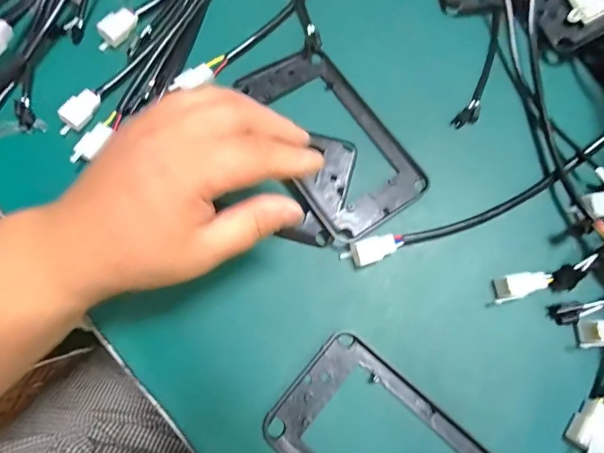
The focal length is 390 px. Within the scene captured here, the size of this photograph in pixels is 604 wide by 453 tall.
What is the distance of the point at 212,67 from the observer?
0.320 m

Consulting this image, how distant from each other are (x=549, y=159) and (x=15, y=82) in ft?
1.414

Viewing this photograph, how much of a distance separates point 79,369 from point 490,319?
407 millimetres

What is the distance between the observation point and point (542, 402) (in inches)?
10.35

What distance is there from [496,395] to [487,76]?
24.9 centimetres

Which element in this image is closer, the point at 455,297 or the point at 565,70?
the point at 455,297

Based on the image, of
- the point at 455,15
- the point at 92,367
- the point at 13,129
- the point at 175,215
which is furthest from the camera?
the point at 92,367

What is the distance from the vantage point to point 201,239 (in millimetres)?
190

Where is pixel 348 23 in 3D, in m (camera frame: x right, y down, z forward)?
(0.041, -0.180, 0.345)

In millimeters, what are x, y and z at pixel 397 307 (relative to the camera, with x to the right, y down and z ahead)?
(68, 58, 276)

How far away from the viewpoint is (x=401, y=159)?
305 millimetres

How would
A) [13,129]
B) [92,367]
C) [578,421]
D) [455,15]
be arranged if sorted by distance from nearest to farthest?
[578,421] < [13,129] < [455,15] < [92,367]

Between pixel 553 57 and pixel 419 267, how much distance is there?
0.220 m

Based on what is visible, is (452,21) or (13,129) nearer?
(13,129)

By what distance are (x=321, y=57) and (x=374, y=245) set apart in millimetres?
168

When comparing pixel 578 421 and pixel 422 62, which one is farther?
pixel 422 62

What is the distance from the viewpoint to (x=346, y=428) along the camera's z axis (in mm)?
256

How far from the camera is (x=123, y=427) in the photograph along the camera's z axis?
361mm

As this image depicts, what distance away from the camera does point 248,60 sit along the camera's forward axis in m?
0.350

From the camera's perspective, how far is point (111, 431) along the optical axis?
0.356 m

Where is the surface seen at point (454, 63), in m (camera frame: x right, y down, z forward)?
(0.133, -0.142, 0.337)

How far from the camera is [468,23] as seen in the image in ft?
1.119

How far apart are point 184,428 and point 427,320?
0.594 ft
